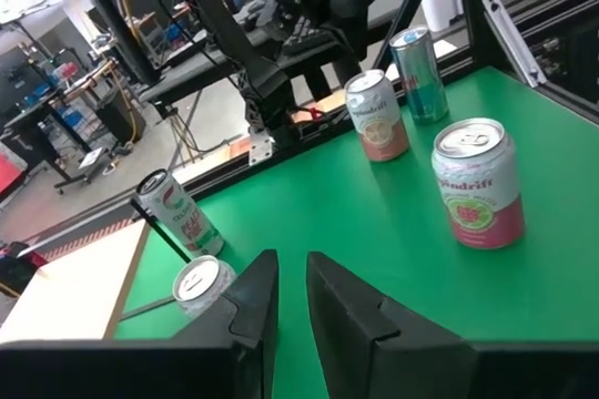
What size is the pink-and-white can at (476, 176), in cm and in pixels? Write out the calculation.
True size ≈ 12.5 cm
Edge pixels: (469, 120), (485, 247)
Size in pixels = √((485 − 469)² + (247 − 120)²) = 128 px
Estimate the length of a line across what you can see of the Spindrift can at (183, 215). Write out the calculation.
True size ≈ 16.2 cm
Edge pixels: (145, 178), (219, 251)
Size in pixels = √((219 − 145)² + (251 − 178)²) = 104 px
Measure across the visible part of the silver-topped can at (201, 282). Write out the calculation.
True size ≈ 5.8 cm
Edge pixels: (179, 305), (222, 262)
Size in pixels = √((222 − 179)² + (305 − 262)²) = 61 px
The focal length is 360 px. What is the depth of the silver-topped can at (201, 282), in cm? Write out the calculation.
Distance = focal length × true size ÷ size in pixels = 360 × 5.8 ÷ 61 = 34.2 cm
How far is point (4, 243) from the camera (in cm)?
391.5
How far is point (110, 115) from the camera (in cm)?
415.5
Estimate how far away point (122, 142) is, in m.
4.367
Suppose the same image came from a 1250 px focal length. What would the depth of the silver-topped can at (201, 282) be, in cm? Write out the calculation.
Distance = focal length × true size ÷ size in pixels = 1250 × 5.8 ÷ 61 = 118.9 cm
